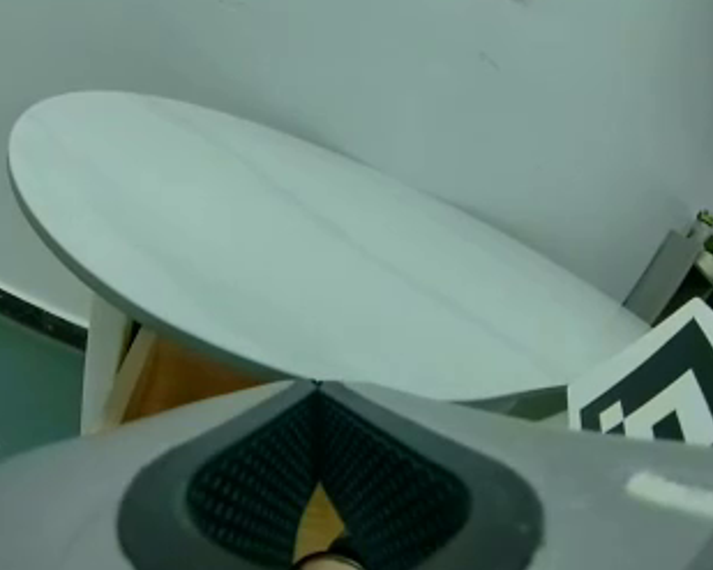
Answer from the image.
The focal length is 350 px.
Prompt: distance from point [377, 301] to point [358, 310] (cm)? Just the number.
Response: 2.4

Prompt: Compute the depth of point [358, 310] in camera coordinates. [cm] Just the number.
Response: 19.5

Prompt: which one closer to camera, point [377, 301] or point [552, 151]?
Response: point [377, 301]

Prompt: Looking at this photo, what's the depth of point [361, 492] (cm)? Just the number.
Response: 9.7

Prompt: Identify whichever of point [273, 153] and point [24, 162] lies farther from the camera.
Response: point [273, 153]

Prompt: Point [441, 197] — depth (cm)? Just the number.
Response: 75.9

